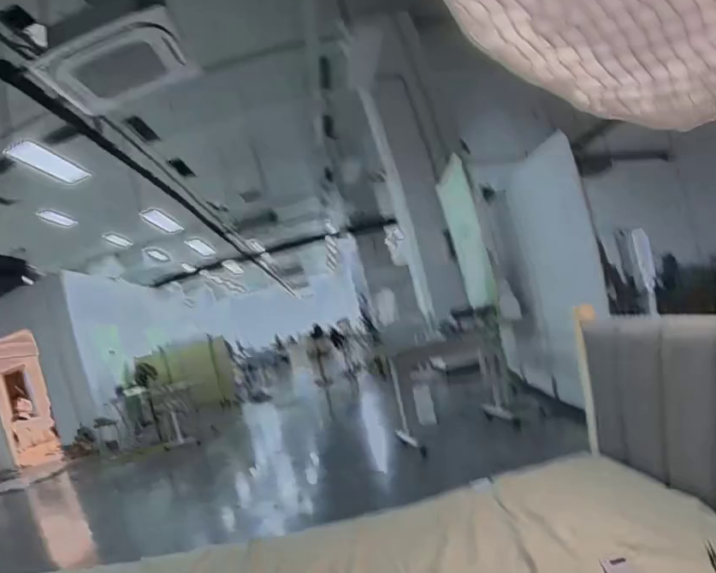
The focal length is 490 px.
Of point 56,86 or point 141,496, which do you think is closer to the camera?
point 56,86

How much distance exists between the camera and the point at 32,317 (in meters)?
6.349

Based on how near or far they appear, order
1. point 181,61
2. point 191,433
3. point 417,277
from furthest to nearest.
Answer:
point 417,277, point 191,433, point 181,61

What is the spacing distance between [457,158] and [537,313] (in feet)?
4.792

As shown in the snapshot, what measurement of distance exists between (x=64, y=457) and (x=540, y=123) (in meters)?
9.055

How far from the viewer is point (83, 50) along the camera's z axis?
111.27 inches

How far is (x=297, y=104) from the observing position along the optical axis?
25.931ft

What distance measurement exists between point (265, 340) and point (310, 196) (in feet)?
8.291

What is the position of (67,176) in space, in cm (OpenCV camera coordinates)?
(-309.8, -141.0, 475.5)

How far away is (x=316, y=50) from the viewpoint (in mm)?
5565

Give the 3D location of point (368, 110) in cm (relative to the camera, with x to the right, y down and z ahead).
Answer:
(21.5, -246.5, 665.9)

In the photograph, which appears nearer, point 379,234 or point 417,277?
point 417,277

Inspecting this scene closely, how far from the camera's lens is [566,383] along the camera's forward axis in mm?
3409

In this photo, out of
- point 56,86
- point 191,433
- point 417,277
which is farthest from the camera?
point 417,277

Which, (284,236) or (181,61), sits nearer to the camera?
(181,61)

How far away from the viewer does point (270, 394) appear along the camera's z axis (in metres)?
6.895

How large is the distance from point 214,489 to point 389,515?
2686 millimetres

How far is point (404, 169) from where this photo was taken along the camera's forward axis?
6435 mm

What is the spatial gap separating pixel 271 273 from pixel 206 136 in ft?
8.958

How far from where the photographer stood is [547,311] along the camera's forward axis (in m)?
3.607

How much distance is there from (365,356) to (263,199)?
3149 mm

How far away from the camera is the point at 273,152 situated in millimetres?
8198

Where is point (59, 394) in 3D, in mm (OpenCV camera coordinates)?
(-4485, 1438, 6246)
